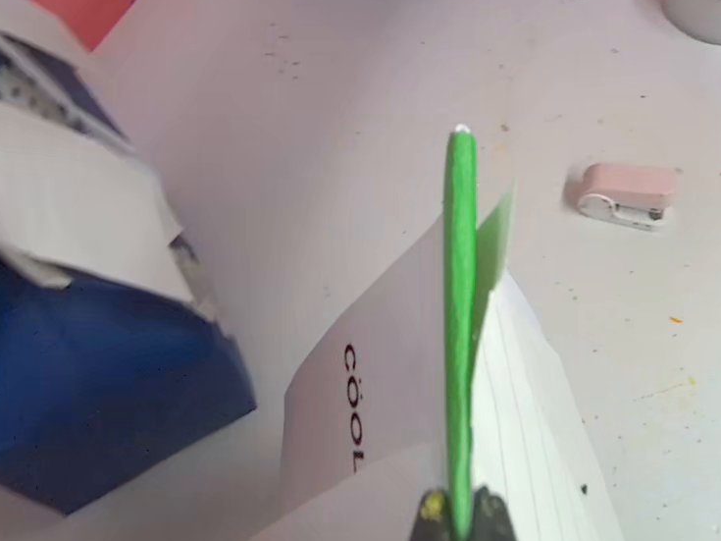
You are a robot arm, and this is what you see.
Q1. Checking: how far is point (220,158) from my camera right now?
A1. Approximately 53.7 cm

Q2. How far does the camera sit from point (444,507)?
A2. Approximately 9.5 cm

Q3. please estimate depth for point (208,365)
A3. Approximately 36.6 cm

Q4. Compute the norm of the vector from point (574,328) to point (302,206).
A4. Approximately 21.4 cm

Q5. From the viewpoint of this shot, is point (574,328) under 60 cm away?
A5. Yes

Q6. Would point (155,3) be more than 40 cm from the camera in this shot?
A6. Yes

